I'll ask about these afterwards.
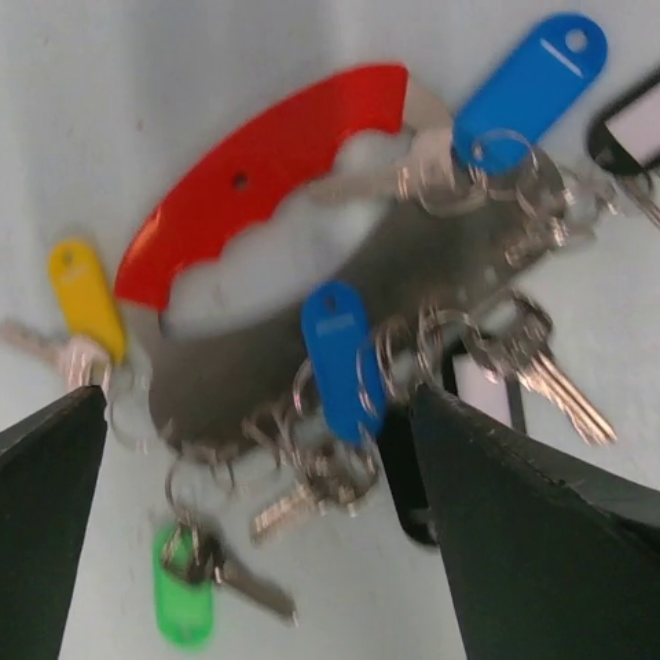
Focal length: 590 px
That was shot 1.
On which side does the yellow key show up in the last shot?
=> Left
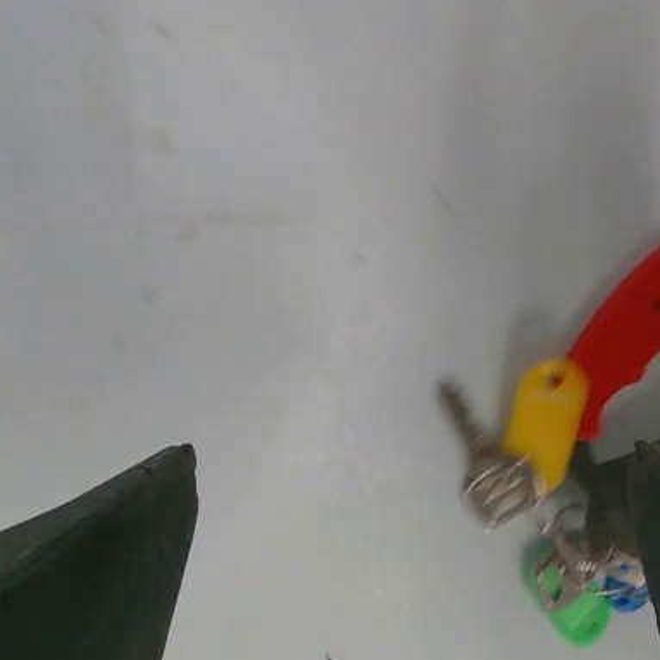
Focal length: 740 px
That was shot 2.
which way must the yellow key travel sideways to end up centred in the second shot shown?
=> Left
